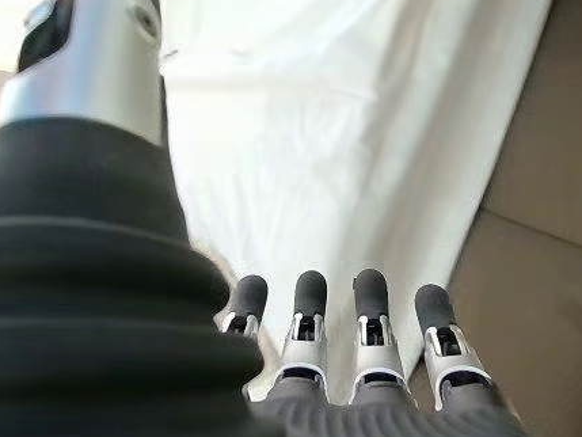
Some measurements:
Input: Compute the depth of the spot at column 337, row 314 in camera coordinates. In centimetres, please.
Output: 43.0 centimetres.
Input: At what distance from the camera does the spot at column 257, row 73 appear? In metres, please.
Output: 0.516 metres.
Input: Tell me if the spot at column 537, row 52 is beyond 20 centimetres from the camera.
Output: Yep.
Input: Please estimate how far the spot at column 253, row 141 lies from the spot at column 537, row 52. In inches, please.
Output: 12.2 inches.
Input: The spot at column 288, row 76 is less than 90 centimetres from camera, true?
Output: Yep.
